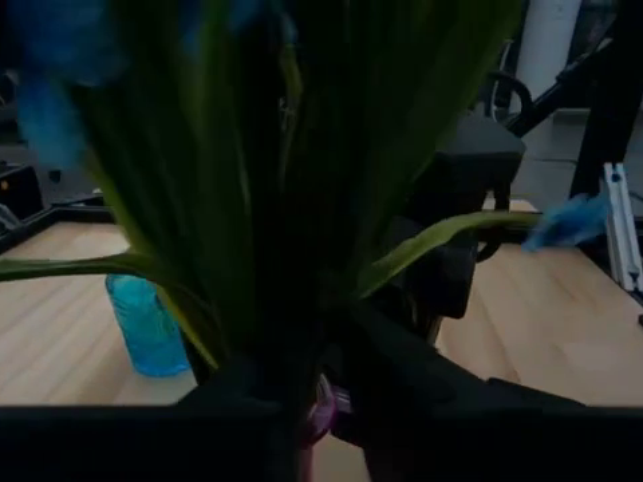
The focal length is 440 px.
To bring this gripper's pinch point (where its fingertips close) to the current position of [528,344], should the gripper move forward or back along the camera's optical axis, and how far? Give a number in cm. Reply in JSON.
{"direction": "forward", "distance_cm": 22.5}

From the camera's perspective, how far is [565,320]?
1.188ft

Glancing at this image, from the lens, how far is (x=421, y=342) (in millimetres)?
81

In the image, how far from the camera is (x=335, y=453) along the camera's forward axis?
0.807ft

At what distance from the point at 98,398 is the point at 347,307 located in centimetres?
24.7

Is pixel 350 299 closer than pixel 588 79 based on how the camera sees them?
Yes

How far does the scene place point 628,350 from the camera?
33.3cm

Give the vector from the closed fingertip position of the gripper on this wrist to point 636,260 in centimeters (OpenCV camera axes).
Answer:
(30.6, -0.1, 33.5)

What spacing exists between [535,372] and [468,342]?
0.05 meters

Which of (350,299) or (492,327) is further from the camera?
(492,327)

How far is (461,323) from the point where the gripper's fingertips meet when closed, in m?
0.27

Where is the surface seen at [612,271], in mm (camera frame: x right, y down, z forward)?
(277, 29, 434)

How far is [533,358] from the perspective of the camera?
321mm

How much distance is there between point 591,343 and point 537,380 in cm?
6.9

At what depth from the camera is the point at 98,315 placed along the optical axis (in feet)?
1.15

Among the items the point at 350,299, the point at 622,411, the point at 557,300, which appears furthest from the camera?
the point at 557,300

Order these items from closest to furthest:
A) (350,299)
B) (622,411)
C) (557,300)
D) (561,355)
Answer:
(622,411), (350,299), (561,355), (557,300)

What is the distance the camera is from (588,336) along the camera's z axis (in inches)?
13.60

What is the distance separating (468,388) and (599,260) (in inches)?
18.38

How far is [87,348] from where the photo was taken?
31.1 cm

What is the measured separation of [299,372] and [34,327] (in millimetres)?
349

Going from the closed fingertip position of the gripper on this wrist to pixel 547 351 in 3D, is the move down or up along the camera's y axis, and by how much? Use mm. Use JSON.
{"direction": "down", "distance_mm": 61}

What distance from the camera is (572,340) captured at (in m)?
0.34

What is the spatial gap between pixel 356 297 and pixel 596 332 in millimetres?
324

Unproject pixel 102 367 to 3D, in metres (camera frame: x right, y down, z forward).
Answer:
(-0.156, 0.090, 0.296)

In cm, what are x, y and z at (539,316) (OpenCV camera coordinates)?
(17.7, 6.2, 36.7)

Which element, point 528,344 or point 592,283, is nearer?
point 528,344
